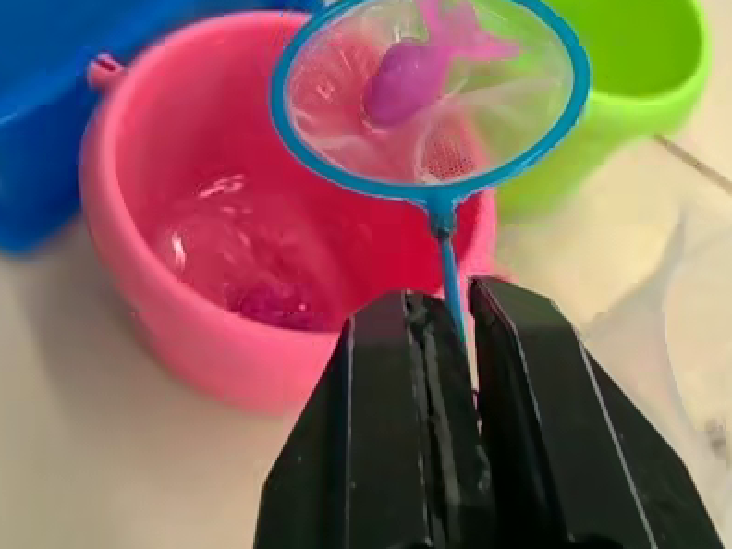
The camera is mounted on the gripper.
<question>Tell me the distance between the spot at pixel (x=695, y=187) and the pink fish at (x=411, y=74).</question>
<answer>Roughly 23.3 centimeters.</answer>
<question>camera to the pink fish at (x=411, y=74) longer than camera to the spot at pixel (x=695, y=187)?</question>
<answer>No.</answer>
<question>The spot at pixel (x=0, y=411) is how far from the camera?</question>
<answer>Roughly 23.1 centimeters.</answer>
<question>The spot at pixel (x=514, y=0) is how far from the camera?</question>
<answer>Roughly 18.4 centimeters.</answer>
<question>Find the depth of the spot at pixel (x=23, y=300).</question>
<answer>Roughly 24.4 centimeters.</answer>
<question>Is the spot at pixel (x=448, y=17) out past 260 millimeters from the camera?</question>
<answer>No.</answer>
